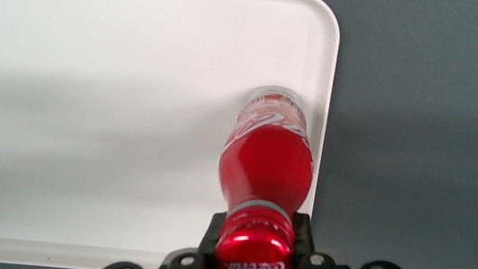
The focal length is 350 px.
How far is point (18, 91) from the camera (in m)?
0.29
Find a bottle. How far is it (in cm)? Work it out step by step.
Location: (265, 170)
Edges: (221, 190), (306, 194)
Apparent span = √((306 − 221)² + (194 − 190)²) = 85 px
Physical span ≈ 4.0 cm
Distance from the camera = focal length × physical span ÷ apparent span = 350 × 4.0 ÷ 85 = 16.5 cm
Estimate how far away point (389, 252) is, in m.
0.34
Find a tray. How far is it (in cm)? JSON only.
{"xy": [121, 75], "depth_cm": 28.9}
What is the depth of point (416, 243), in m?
0.34
